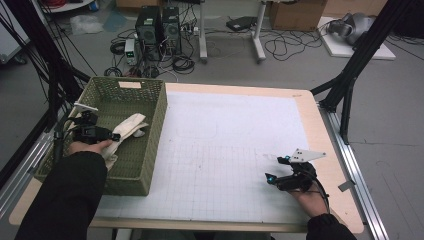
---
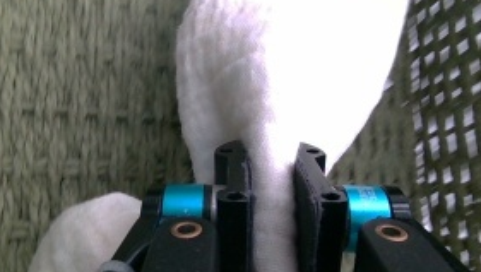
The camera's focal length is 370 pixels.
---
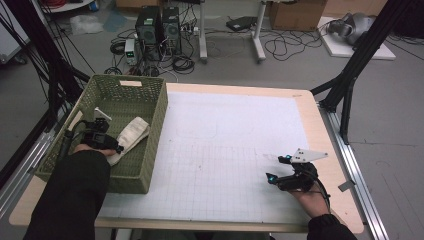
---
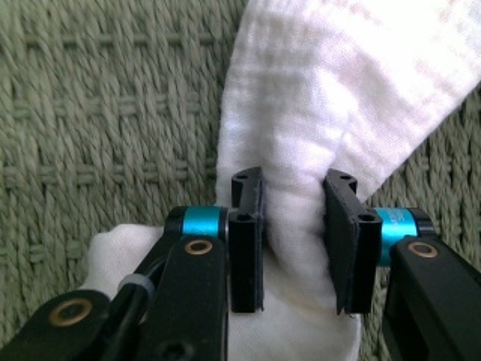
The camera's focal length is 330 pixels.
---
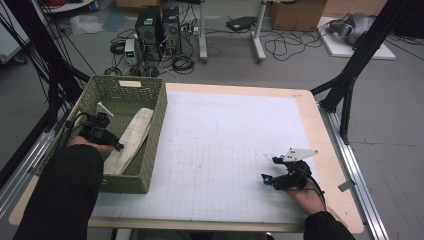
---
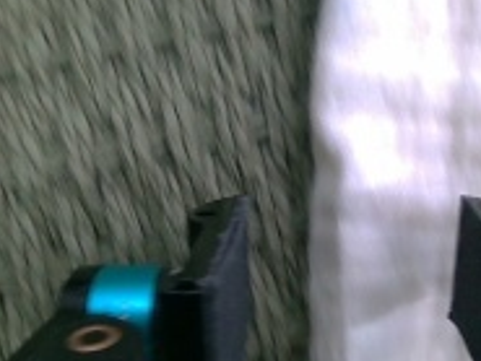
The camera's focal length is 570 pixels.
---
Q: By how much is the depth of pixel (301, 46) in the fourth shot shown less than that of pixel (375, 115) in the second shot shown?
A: 4.0 in
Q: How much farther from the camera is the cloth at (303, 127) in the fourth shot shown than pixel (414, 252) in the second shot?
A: 1.1 in
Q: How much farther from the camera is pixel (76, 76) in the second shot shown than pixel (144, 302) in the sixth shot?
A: 2.3 in
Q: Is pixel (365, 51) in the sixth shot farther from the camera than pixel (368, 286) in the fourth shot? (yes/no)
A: yes
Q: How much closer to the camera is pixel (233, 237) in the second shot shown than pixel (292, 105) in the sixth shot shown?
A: 1.7 in
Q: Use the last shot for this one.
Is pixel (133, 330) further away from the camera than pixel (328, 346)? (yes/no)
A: no
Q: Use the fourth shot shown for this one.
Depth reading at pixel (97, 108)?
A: 4.2 in
